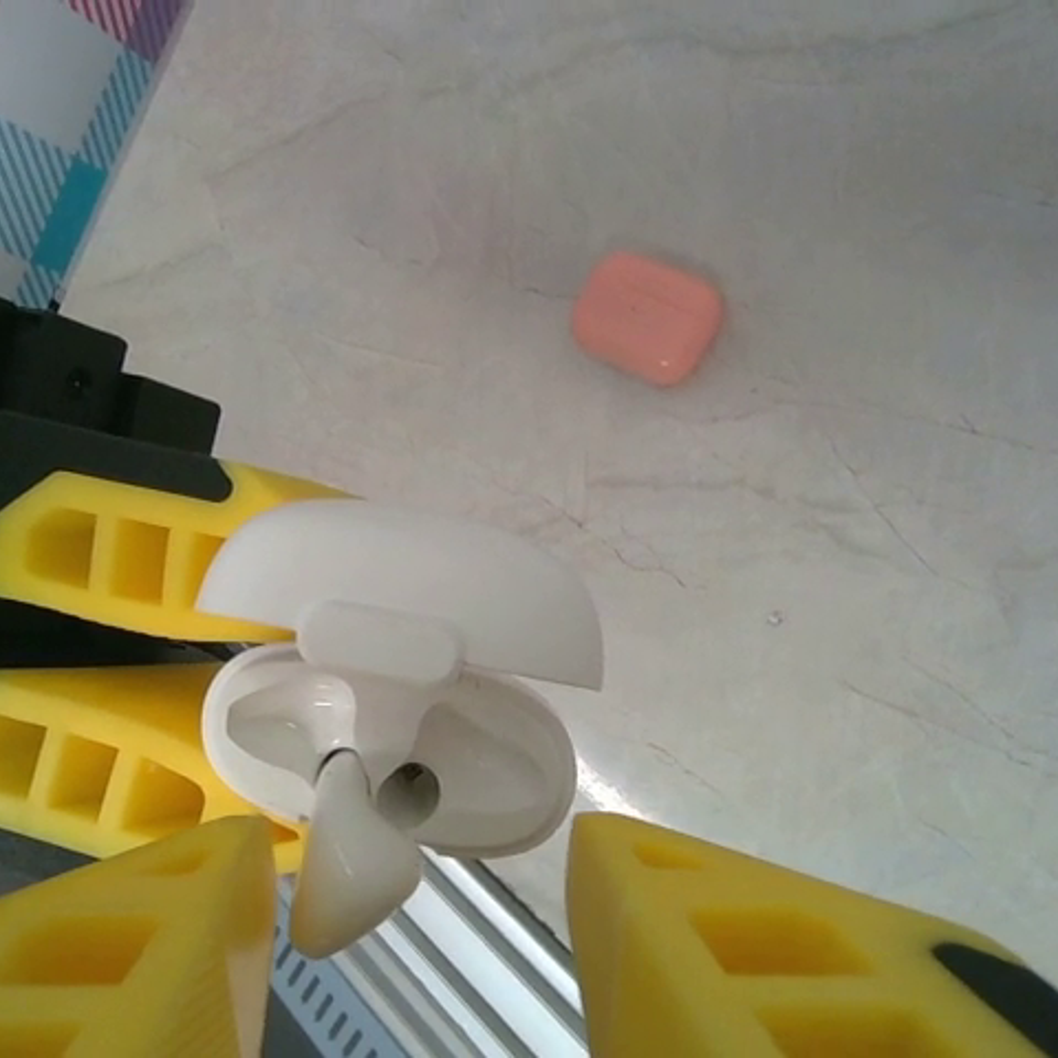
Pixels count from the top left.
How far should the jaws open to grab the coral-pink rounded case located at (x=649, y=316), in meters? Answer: My estimate is 0.059 m.
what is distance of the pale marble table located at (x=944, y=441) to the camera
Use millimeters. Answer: It's about 303 mm away.
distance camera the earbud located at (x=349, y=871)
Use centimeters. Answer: Approximately 9.1 cm.
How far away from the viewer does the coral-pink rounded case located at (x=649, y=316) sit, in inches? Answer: The coral-pink rounded case located at (x=649, y=316) sits about 13.7 in away.
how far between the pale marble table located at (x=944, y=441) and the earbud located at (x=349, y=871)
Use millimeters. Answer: Roughly 297 mm.
